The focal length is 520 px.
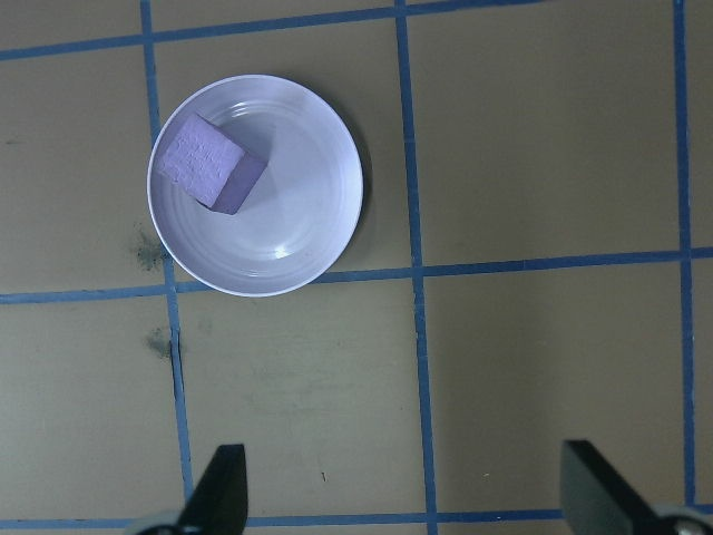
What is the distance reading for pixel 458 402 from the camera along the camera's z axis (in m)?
0.49

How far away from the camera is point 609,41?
45.8 cm

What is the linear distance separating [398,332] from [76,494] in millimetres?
374

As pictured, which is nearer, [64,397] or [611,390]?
[611,390]

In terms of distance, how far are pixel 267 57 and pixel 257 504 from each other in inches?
17.13

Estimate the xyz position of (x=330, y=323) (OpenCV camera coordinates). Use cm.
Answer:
(-3.1, 5.7, 49.5)

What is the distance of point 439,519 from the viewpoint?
49.9 centimetres

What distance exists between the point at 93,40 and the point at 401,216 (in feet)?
1.13

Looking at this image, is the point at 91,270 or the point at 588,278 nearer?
the point at 588,278

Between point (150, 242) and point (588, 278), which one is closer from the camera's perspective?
point (588, 278)

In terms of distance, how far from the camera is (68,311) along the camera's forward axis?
1.694 ft

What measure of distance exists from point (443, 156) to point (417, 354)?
0.19 metres

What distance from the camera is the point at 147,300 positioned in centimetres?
50.9

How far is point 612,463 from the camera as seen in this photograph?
48.3 cm

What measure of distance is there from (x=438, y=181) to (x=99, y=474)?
1.479 feet

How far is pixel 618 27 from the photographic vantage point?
17.96 inches

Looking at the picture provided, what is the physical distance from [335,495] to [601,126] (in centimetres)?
42.8

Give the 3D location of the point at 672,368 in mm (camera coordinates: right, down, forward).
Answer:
(285, 96, 472)

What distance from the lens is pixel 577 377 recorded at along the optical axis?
1.574 ft

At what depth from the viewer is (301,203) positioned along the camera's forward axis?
19.21 inches

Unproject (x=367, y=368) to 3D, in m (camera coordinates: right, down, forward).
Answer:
(0.004, 0.100, 0.495)
